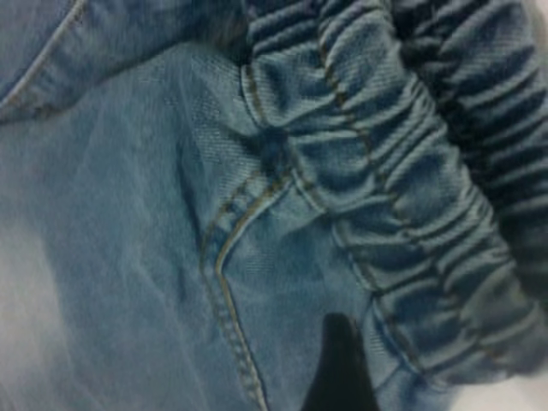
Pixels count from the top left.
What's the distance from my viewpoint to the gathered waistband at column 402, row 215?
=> 13.1 cm
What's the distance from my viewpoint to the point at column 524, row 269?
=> 12.1 cm
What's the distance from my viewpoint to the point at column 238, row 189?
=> 15.8 cm
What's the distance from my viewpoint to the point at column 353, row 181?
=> 13.6 cm
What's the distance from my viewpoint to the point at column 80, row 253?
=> 25.7 cm
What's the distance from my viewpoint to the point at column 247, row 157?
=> 15.3 cm
